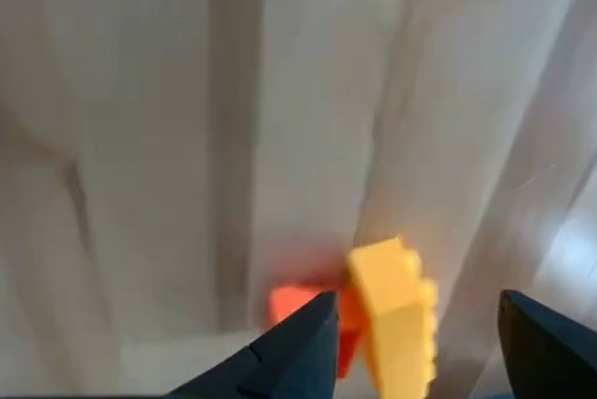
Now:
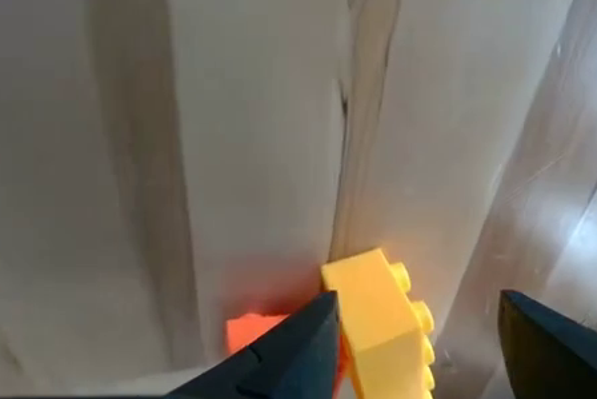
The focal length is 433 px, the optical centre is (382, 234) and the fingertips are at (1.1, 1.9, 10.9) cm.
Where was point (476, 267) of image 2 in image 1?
[470, 266]
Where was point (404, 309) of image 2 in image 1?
[414, 285]
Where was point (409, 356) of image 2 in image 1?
[415, 327]
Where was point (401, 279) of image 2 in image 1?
[414, 263]
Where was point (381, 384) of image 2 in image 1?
[393, 345]
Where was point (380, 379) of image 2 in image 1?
[392, 340]
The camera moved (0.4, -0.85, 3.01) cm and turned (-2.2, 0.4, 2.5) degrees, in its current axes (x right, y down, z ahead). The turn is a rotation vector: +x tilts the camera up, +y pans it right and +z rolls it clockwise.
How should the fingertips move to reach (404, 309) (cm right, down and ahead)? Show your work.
Match in image 1: (414, 285)
Lens distortion: small
Without the rotation = (414, 285) rotated by (2.2, -0.4, -2.5) degrees = (413, 267)
Disparity in y = 267 − 309 = -42 px
Pixels from centre = 267 − 234 = 33 px
Depth = (focal length × move down − pixels from centre × move ahead) ÷ disparity = (433 × (-0.85) − 33 × 3.01) ÷ (-42) = (-368.05 − 99.33) ÷ (-42) = -467.38 ÷ (-42) = 11.1 cm
Right of the camera = (x − centre x) × depth ÷ focal length = (404 − 382) × 11.1 ÷ 433 = 0.6 cm
Down from the camera = (y − centre y) × depth ÷ focal length = (309 − 234) × 11.1 ÷ 433 = 1.9 cm
Offset = (right, down, depth) − fingertips = (0.6, 1.9, 11.1) − (1.1, 1.9, 10.9) = (-0.5, 0.0, 0.2) cm
Would the fingertips close on that exact spot? yes
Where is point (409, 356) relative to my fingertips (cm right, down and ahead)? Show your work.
Match in image 1: (415, 327)
Lens distortion: small
Without the rotation = (415, 327) rotated by (2.2, -0.4, -2.5) degrees = (415, 308)
Disparity in y = 308 − 356 = -48 px
Pixels from centre = 308 − 234 = 74 px
Depth = (focal length × move down − pixels from centre × move ahead) ÷ disparity = (433 × (-0.85) − 74 × 3.01) ÷ (-48) = (-368.05 − 222.74) ÷ (-48) = -590.79 ÷ (-48) = 12.3 cm
Right of the camera = (x − centre x) × depth ÷ focal length = (409 − 382) × 12.3 ÷ 433 = 0.8 cm
Down from the camera = (y − centre y) × depth ÷ focal length = (356 − 234) × 12.3 ÷ 433 = 3.5 cm
Offset = (right, down, depth) − fingertips = (0.8, 3.5, 12.3) − (1.1, 1.9, 10.9) = (-0.3, 1.6, 1.4) cm
Would the fingertips close on that exact spot? no
